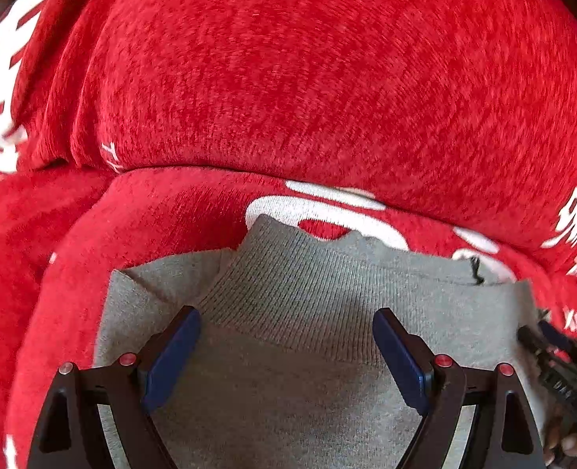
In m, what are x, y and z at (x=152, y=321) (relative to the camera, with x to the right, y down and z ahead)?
(-0.067, 0.042, 0.101)

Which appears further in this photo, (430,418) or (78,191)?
(78,191)

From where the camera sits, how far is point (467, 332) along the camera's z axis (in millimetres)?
122

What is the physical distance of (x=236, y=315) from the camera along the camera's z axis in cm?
11.4

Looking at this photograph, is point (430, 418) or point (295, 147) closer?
point (430, 418)

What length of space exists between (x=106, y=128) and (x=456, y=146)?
30.0 cm

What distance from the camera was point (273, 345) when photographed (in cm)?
10.8

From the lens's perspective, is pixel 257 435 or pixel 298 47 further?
pixel 298 47

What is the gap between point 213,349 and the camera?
10.1 cm

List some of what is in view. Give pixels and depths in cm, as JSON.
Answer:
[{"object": "red cushion", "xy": [323, 72], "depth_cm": 12.4}]

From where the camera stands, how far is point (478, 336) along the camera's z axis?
0.393 feet

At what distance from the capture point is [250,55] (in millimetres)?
119

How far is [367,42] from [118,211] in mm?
210

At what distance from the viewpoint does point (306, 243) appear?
15.0 centimetres

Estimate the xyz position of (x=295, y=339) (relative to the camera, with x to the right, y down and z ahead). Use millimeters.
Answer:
(4, 52, 112)

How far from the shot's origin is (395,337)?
85 millimetres

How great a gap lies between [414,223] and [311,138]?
0.371 feet

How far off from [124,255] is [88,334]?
57mm
